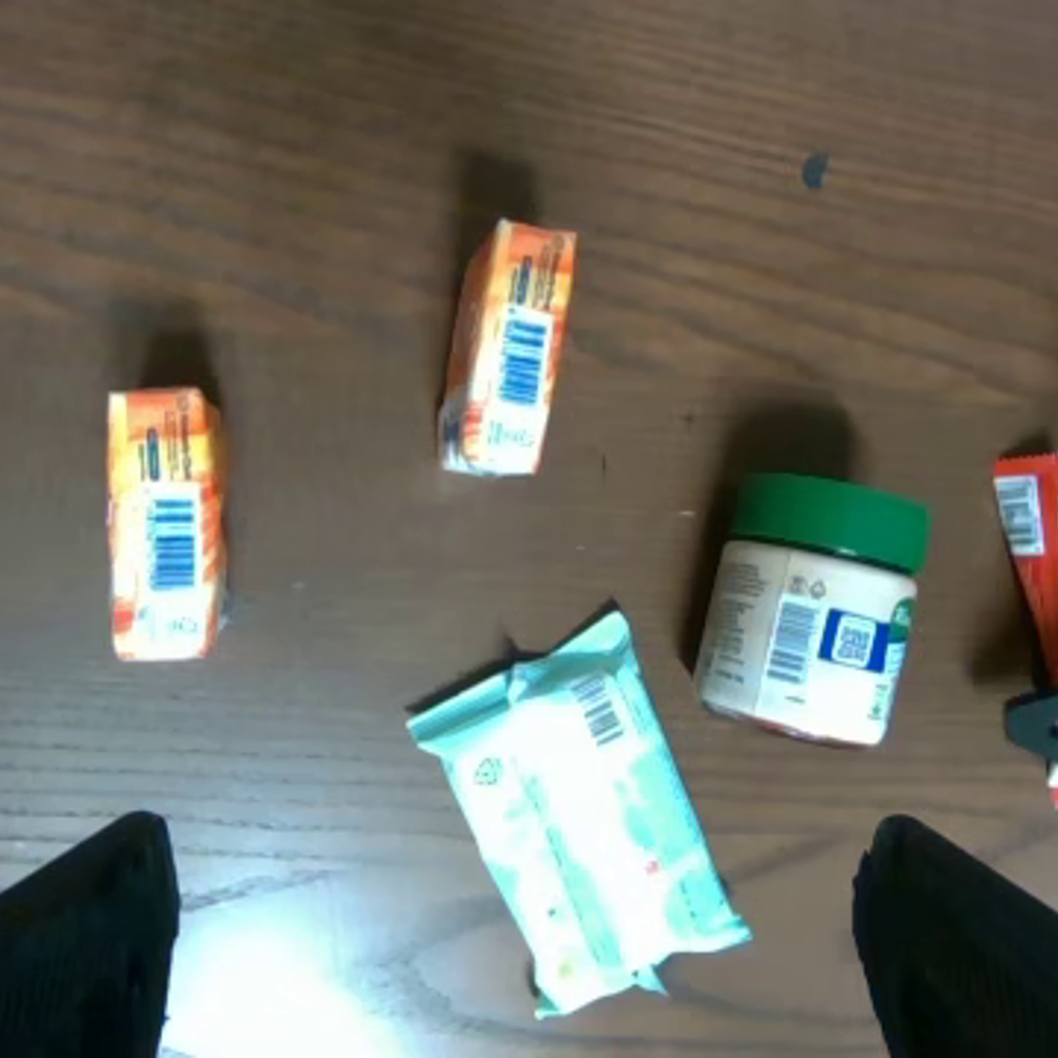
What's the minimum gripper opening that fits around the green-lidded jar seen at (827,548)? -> 63 mm
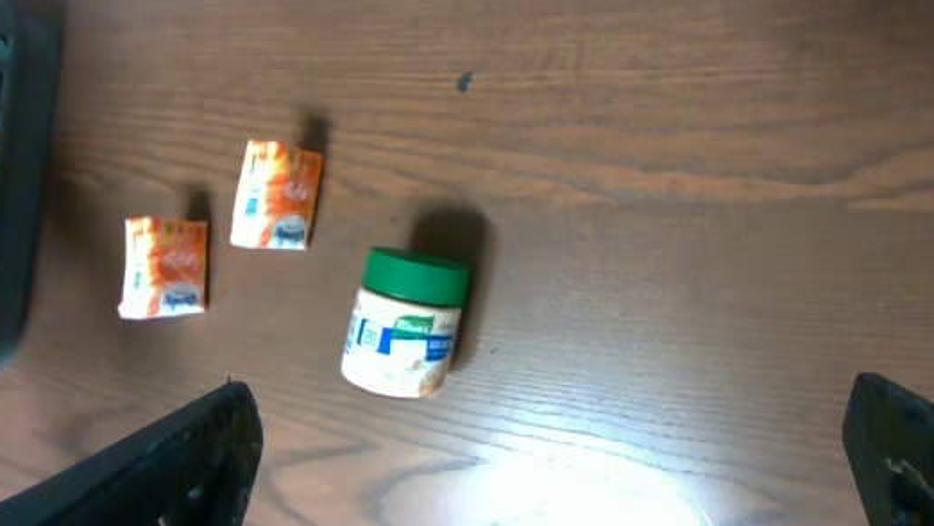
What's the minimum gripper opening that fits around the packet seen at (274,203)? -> 52 mm
